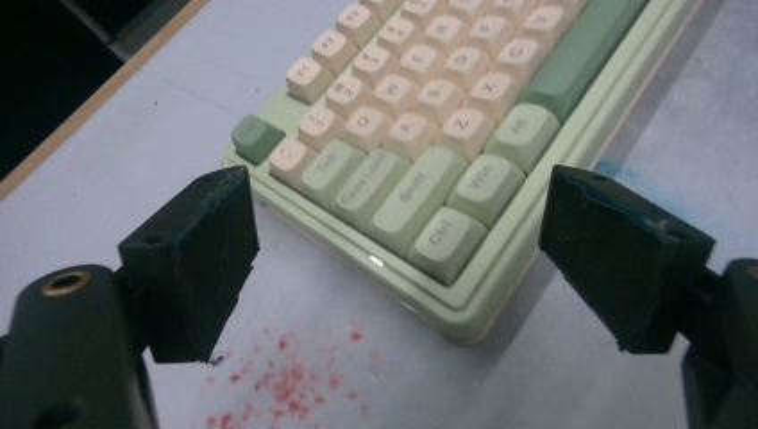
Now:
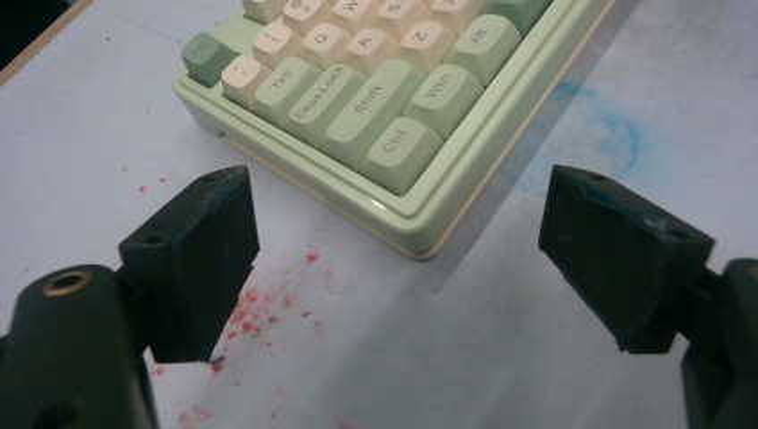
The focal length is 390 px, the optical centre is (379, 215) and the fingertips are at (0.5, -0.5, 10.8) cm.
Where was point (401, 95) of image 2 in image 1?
[445, 184]
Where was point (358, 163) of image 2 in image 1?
[404, 250]
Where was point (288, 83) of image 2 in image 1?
[333, 166]
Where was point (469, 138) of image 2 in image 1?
[514, 229]
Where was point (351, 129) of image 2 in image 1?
[397, 218]
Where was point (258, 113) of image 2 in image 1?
[304, 194]
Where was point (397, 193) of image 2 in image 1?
[444, 283]
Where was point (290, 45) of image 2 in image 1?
[334, 128]
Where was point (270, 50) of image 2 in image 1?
[315, 133]
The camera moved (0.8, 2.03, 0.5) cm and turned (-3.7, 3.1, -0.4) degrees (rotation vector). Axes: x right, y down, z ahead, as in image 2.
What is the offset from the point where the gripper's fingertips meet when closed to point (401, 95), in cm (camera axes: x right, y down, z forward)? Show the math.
In image 1: (445, 184)
Lens distortion: small
Without the rotation = (445, 184) rotated by (3.7, -3.1, 0.4) degrees = (424, 159)
Disparity in y = 159 - 95 = 64 px
Pixels from centre = 159 - 215 = -56 px
Depth = (focal length * move down - pixels from centre * move ahead) / disparity = (390 * 2.03 - (-56) * 0.5) / 64 = (791.7 - (-28)) / 64 = 819.7 / 64 = 12.8 cm
Right of the camera = (x - centre x) * depth / focal length = (401 - 379) * 12.8 / 390 = 0.7 cm
Down from the camera = (y - centre y) * depth / focal length = (95 - 215) * 12.8 / 390 = -3.9 cm
From the fingertips = (right, down, depth) - fingertips = (0.7, -3.9, 12.8) - (0.5, -0.5, 10.8) = (0.2, -3.4, 2.0) cm
Between the fingers? no
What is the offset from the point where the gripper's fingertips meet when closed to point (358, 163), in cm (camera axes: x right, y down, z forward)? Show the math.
In image 1: (404, 250)
Lens distortion: small
Without the rotation = (404, 250) rotated by (3.7, -3.1, 0.4) degrees = (383, 225)
Disparity in y = 225 - 163 = 62 px
Pixels from centre = 225 - 215 = 10 px
Depth = (focal length * move down - pixels from centre * move ahead) / disparity = (390 * 2.03 - 10 * 0.5) / 62 = (791.7 - 5) / 62 = 786.7 / 62 = 12.7 cm
Right of the camera = (x - centre x) * depth / focal length = (358 - 379) * 12.7 / 390 = -0.7 cm
Down from the camera = (y - centre y) * depth / focal length = (163 - 215) * 12.7 / 390 = -1.7 cm
From the fingertips = (right, down, depth) - fingertips = (-0.7, -1.7, 12.7) - (0.5, -0.5, 10.8) = (-1.2, -1.2, 1.9) cm
Between the fingers? no
